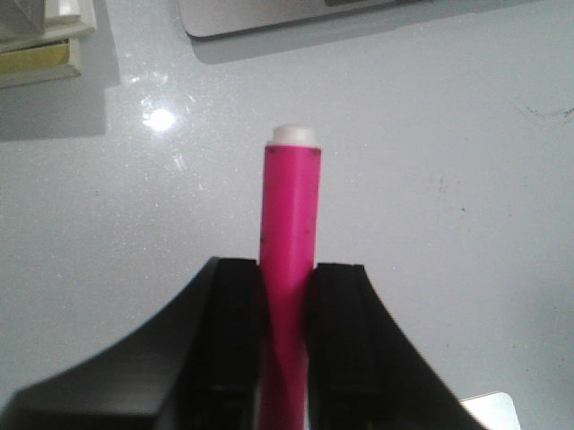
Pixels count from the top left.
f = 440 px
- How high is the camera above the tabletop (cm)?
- The camera is at 23 cm.
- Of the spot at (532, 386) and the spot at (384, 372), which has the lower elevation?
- The spot at (532, 386) is lower.
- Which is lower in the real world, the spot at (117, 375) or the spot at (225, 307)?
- It's the spot at (225, 307).
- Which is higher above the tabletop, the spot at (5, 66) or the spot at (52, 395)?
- It's the spot at (52, 395).
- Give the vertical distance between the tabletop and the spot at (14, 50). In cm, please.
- It's 2 cm up.
